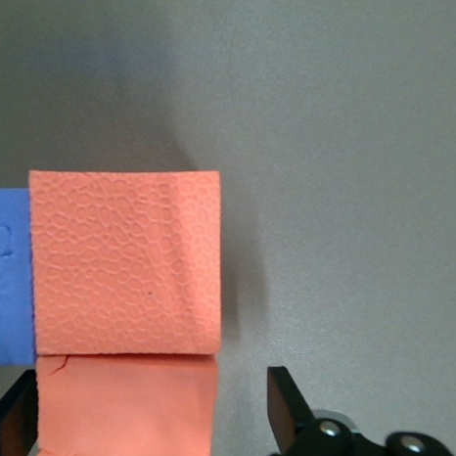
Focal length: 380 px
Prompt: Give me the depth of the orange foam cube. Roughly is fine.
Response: The depth is 12 cm.

